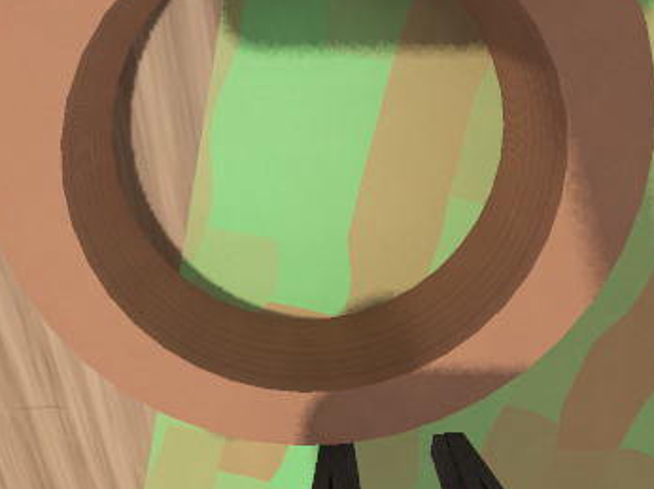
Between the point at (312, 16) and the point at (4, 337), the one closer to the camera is the point at (312, 16).
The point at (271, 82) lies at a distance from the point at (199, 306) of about 4.7 cm.
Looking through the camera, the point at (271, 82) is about 9.3 cm away.
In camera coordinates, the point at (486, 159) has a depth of 10.3 cm.
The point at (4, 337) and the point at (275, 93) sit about 8.3 cm from each other.
